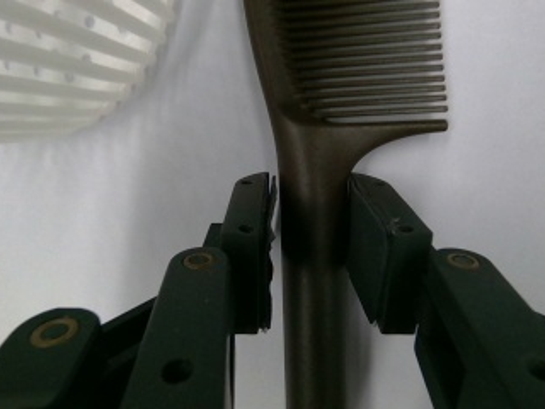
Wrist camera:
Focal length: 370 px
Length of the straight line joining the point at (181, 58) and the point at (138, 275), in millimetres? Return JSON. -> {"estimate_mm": 72}
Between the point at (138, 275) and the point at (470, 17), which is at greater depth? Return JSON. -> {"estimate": "point at (138, 275)"}
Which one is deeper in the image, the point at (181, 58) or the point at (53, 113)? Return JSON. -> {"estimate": "point at (181, 58)"}
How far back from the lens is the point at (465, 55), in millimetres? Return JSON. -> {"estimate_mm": 96}
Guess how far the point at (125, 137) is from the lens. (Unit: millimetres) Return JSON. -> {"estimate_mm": 120}
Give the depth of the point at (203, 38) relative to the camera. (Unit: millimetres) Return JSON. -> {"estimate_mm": 110}
